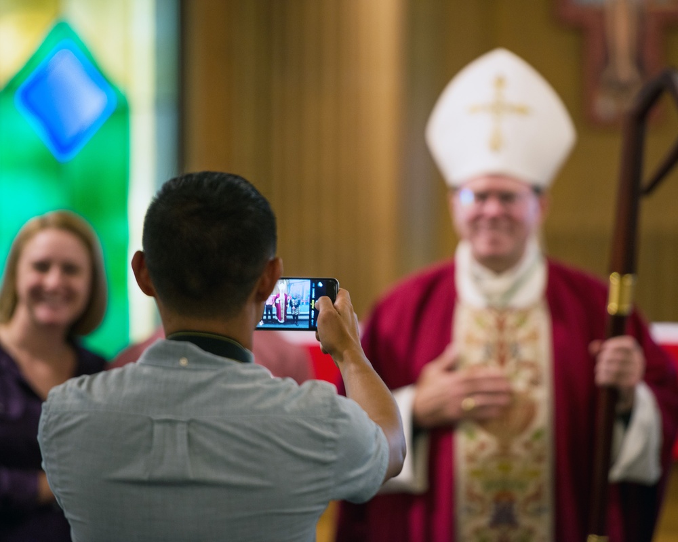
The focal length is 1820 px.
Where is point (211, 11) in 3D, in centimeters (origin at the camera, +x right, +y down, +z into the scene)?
(-70, -143, 1002)

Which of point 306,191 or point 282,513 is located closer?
point 282,513

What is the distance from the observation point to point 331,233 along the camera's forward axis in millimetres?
9789

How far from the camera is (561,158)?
22.6 ft

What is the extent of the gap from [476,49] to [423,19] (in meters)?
0.42

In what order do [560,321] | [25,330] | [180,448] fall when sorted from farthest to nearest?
1. [560,321]
2. [25,330]
3. [180,448]

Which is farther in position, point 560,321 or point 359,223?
point 359,223

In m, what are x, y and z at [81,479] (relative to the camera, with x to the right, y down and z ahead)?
(-0.33, 0.26, 2.30)

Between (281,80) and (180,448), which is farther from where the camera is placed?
(281,80)

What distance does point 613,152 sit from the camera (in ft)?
36.3

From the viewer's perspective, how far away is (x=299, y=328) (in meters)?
2.66

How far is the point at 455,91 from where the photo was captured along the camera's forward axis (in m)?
7.08

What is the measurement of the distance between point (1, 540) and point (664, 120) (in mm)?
6912

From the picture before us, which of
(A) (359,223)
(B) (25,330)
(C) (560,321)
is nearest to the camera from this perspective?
(B) (25,330)

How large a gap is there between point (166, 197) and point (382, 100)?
24.1ft

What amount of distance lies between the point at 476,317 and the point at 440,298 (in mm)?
171

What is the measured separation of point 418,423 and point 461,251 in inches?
34.3

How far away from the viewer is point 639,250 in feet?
35.6

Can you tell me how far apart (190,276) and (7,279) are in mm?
3227

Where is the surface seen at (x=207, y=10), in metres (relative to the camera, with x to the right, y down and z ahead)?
(-0.72, -1.43, 10.01)

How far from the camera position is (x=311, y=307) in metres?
2.64

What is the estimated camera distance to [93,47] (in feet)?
33.2

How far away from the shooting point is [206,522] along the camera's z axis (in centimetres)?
223
